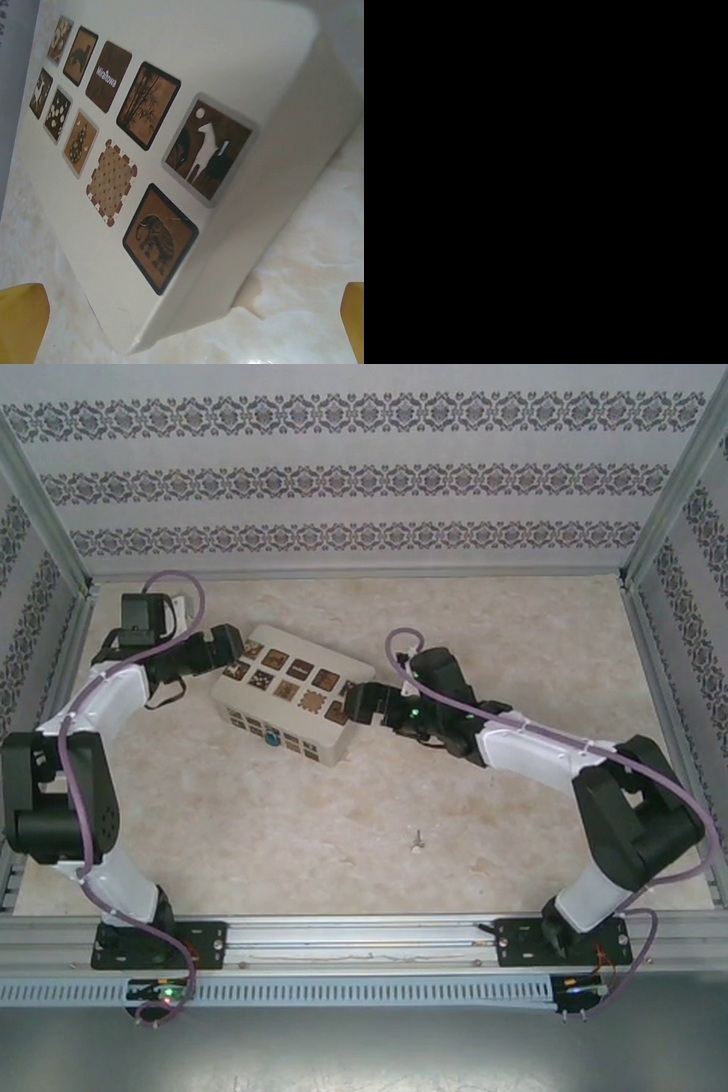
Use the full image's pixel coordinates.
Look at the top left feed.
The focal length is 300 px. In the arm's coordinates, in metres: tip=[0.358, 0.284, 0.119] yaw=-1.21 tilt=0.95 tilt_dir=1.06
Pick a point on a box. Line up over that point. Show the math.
Box: at (179, 151)
Going straight down, the gripper lands at: (319, 275)
Offset right in the image ≈ -0.027 m
Offset up in the image ≈ 0.059 m
Image right, in the arm's axes = (cos(yaw), sin(yaw)) = (cos(-1.21), sin(-1.21)) = (0.353, -0.936)
Image up, in the arm's axes = (-sin(yaw), cos(yaw)) = (0.936, 0.353)
Move = offset right × image right + offset up × image up = -0.027 × (0.353, -0.936) + 0.059 × (0.936, 0.353) = (0.046, 0.046) m
New position = tip + move = (0.358, 0.284) + (0.046, 0.046) = (0.404, 0.330) m
Distance to move = √(0.046² + 0.046²) = 0.065 m
Lined up already (within 0.02 m)? 0.065 ≥ 0.02, so no
